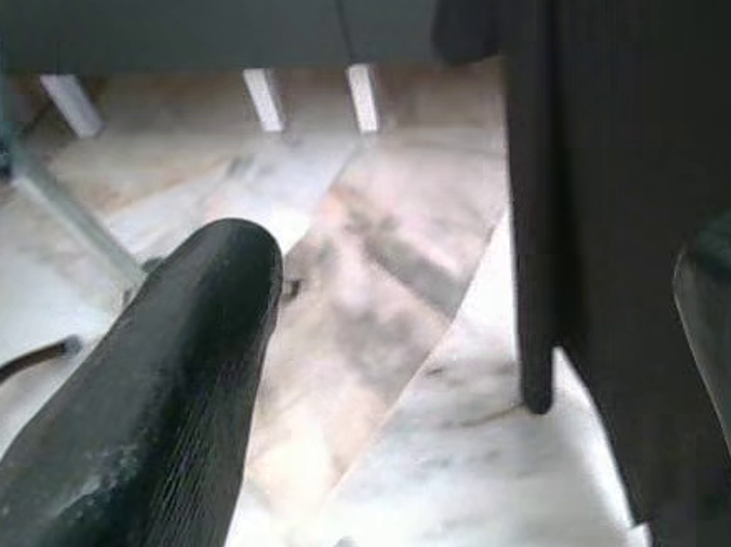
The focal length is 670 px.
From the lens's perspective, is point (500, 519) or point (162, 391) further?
point (500, 519)

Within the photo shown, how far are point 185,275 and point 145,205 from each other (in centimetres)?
117.5

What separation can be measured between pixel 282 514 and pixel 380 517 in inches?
4.63

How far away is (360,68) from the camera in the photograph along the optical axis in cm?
109.0

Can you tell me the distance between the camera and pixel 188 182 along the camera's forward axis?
1216mm

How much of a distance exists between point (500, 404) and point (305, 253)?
38.8 cm

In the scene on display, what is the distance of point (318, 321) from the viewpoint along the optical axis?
978 millimetres

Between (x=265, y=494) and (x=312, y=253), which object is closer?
(x=265, y=494)

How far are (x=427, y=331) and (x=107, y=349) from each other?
0.88 m

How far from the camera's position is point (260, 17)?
3.114ft

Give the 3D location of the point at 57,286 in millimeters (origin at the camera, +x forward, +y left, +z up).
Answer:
(1118, 484, -20)

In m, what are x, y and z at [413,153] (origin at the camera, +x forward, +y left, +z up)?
(1.145, -0.085, 0.204)

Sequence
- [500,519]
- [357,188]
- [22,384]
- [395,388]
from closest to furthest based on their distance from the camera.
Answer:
[500,519]
[395,388]
[22,384]
[357,188]

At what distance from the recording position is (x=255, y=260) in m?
0.10

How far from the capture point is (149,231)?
3.787 ft

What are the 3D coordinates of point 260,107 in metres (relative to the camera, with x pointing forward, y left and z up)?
(1.216, 0.185, 0.298)

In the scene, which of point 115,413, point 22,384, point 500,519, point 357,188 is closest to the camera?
point 115,413

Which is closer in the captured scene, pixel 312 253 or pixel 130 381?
pixel 130 381

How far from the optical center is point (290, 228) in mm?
1103

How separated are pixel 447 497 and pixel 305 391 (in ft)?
0.77

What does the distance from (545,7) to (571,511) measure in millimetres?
605

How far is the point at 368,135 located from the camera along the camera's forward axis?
1191 mm

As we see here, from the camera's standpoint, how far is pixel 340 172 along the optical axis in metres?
1.15
